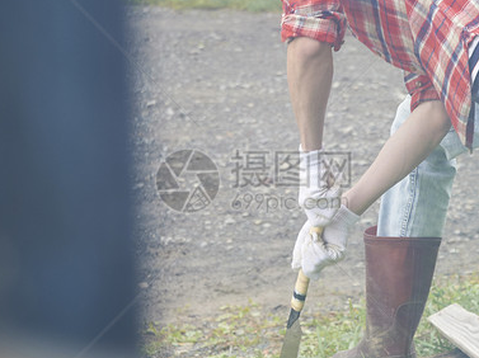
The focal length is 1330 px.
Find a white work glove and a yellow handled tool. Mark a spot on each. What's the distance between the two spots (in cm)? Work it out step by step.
White work glove: at (318, 189), depth ≈ 263.6 cm
Yellow handled tool: at (292, 333), depth ≈ 272.0 cm
Difference across the image ≈ 29.7 cm
Depth difference = 272.0 - 263.6 = 8.4 cm
Distance = √(difference across the image² + depth difference²) = √(29.7² + 8.4²) = 30.9 cm
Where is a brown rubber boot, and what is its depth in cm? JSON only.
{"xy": [391, 312], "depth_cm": 263.6}
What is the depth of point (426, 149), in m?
2.544
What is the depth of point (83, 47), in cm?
293.0
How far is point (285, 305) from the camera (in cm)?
272.1
